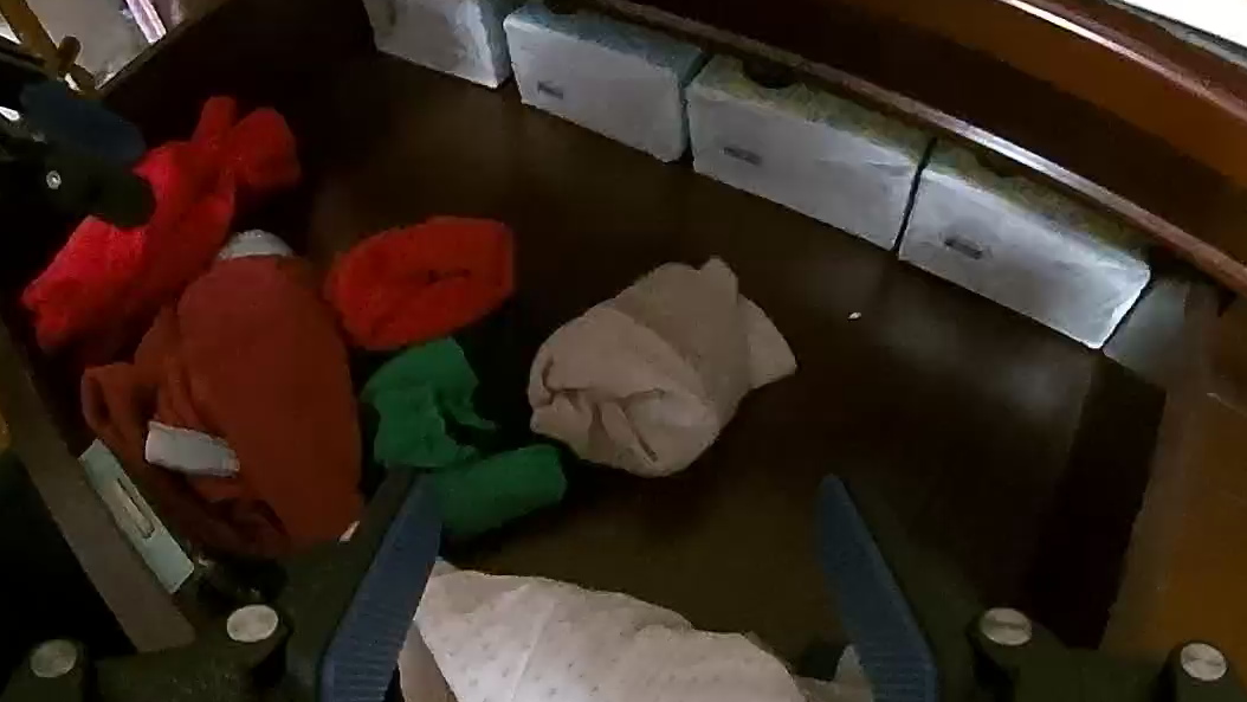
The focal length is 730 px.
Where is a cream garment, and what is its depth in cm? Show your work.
Position in the image: (638, 385)
Edges: (597, 306), (707, 445)
Span in pixels = sqrt((707 - 597)**2 + (445 - 306)**2) = 177 px
Physical span ~ 5.1 cm
Depth = focal length * physical span / span in pixels = 730 * 5.1 / 177 = 21.0 cm
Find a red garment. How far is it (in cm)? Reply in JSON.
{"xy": [414, 283], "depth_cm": 23.1}
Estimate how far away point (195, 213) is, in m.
0.259
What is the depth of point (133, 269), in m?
0.227
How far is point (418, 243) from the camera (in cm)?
23.7
